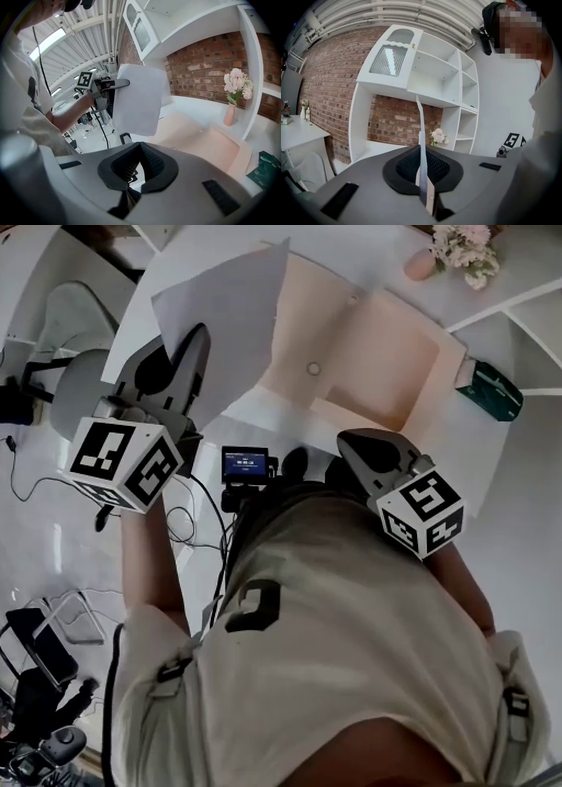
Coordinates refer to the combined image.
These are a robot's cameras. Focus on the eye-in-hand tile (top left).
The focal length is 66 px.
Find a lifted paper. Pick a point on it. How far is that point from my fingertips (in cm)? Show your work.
Where the fingertips would meet: at (136, 141), depth ≈ 10.7 cm
Lifted paper: at (138, 98), depth ≈ 25.0 cm
Forward = object depth − fingertip depth = 25.0 − 10.7 = 14.3 cm
Right of the fingertips ≈ -0.2 cm
Down from the fingertips ≈ -9.7 cm
Distance = √(forward² + right² + down²) = √(14.3² + (-0.2)² + (-9.7)²) = 17.3 cm
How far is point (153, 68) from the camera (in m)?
0.23
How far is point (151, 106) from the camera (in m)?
0.25
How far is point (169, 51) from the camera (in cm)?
40.6
